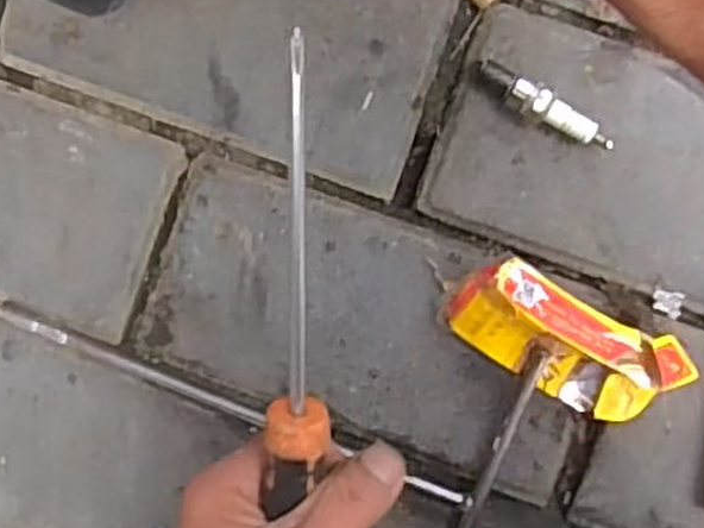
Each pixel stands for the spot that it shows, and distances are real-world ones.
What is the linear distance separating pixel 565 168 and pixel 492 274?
8.1 cm

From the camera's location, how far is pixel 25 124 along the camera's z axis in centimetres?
48.3

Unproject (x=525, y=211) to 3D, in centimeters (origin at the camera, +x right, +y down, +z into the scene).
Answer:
(9.0, -2.8, 46.5)

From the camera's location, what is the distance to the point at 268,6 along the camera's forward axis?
462 millimetres

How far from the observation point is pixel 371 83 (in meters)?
0.463

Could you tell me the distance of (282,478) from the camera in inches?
13.83

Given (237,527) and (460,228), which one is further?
(460,228)

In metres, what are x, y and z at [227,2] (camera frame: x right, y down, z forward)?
(-0.067, -0.140, 0.464)

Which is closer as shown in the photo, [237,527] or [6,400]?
[237,527]

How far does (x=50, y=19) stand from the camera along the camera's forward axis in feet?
1.555

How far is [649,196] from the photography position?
0.465m

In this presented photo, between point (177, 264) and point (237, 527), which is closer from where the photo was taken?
point (237, 527)

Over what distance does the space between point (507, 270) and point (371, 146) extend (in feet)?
0.338

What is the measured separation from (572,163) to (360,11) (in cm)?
13.7

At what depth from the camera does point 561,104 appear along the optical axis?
0.443m

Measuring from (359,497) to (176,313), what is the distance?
0.603ft

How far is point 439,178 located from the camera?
1.535 ft

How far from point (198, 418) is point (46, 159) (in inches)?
6.52

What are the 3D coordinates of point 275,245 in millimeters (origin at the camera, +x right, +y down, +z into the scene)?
(-42, -10, 480)

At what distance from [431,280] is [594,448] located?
122 mm

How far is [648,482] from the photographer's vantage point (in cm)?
47.3
